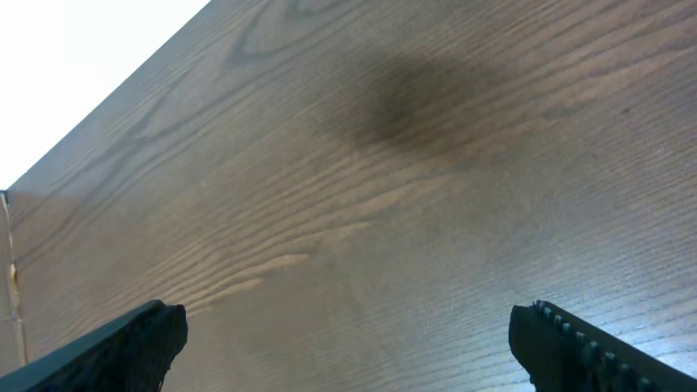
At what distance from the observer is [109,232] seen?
0.490 meters

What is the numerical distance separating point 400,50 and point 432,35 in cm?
3.2

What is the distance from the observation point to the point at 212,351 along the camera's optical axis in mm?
395

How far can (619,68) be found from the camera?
26.4cm

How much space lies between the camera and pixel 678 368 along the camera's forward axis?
234 mm

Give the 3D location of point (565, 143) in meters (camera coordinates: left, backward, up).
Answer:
(-0.166, -0.275, 0.041)

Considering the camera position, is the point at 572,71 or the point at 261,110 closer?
the point at 572,71

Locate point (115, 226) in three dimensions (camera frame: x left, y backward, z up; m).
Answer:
(0.315, -0.486, -0.041)

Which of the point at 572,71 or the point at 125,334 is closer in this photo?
the point at 125,334

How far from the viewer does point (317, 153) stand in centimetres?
36.6

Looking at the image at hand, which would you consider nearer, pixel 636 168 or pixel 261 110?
pixel 636 168

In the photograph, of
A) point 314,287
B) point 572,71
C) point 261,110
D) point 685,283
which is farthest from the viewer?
point 261,110

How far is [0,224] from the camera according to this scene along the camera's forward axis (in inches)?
23.43

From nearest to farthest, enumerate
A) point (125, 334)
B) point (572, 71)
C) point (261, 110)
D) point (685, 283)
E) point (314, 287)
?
point (125, 334), point (685, 283), point (572, 71), point (314, 287), point (261, 110)

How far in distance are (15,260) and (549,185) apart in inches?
30.19

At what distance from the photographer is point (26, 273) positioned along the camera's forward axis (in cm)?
56.4

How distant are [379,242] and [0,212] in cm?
66.8

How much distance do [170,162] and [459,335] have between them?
1.264 feet

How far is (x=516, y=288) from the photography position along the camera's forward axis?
0.278 meters

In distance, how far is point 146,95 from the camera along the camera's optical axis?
1.601 feet

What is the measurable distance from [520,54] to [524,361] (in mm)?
276

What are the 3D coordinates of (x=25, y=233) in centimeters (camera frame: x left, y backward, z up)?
(52.0, -57.8, -6.0)

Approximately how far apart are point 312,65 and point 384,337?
0.278 metres
